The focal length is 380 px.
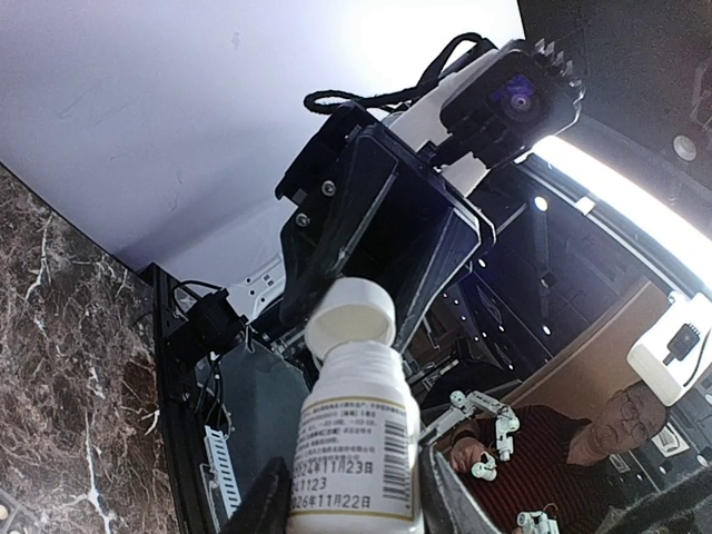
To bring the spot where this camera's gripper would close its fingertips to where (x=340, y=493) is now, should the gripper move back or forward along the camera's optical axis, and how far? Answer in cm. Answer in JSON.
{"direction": "back", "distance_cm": 2.1}

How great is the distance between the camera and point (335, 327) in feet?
0.383

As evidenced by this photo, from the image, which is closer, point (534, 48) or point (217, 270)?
point (534, 48)

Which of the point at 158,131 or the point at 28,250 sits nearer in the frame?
the point at 28,250

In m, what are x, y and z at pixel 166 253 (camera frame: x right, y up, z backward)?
(-0.358, 0.031, -0.703)

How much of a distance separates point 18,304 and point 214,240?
1.427ft

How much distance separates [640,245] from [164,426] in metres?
0.786

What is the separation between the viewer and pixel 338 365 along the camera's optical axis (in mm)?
106

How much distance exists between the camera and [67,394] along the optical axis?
1.071 ft

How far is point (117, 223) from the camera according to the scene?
2.024 feet

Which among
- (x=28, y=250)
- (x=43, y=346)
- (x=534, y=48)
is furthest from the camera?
(x=28, y=250)

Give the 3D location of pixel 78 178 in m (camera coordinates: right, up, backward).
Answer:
(-0.462, 0.155, -0.533)

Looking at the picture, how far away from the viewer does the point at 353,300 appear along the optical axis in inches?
4.57

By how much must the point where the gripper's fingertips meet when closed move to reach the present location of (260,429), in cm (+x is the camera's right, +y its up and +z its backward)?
(-16.2, -24.5, -56.3)

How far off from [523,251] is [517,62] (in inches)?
191.24

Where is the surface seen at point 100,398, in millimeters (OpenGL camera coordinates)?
(-293, -155, -372)

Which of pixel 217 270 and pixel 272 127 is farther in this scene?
pixel 217 270

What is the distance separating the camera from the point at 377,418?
87 millimetres

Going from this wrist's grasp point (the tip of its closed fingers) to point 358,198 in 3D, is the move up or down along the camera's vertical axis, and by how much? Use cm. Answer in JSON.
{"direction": "up", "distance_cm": 8.0}

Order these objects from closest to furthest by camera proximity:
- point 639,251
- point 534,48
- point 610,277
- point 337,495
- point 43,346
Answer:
point 337,495 < point 534,48 < point 43,346 < point 639,251 < point 610,277

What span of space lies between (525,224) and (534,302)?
3.892 ft

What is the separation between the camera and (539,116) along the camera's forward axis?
0.117 metres

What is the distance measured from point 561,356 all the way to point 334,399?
9.116 ft

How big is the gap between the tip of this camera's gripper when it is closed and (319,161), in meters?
0.134

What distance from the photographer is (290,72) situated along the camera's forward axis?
1.917 feet

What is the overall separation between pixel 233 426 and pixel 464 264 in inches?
22.00

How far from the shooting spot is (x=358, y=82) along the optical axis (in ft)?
2.105
